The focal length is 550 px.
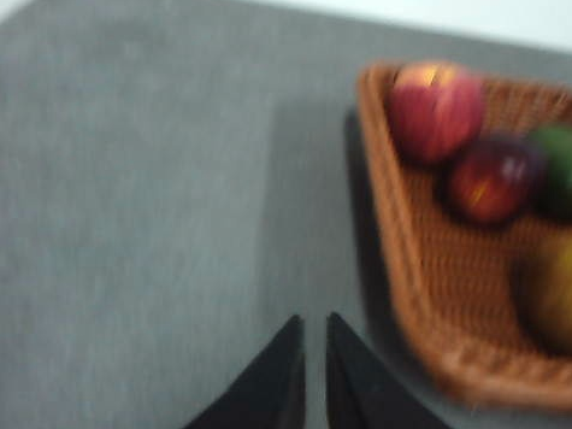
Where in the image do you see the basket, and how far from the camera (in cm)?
(476, 372), 20.3 cm

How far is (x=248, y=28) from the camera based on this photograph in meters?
0.603

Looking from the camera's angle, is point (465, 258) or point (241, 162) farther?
point (241, 162)

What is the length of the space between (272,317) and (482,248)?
144mm

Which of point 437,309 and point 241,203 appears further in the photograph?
point 241,203

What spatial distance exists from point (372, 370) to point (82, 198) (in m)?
0.287

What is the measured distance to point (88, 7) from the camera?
22.97 inches

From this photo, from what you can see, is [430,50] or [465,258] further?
[430,50]

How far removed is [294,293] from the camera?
302 millimetres

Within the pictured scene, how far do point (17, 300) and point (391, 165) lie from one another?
0.206 m

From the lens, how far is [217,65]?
516 mm

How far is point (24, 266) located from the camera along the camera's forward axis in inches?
11.60

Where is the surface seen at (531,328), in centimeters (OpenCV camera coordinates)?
(13.1, 6.1, 28.7)

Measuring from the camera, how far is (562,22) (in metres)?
0.686

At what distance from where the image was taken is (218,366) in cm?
26.1

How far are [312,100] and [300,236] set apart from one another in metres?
0.187

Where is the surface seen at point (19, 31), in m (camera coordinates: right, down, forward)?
(-0.243, -0.168, 0.513)

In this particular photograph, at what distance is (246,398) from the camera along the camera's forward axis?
0.288ft
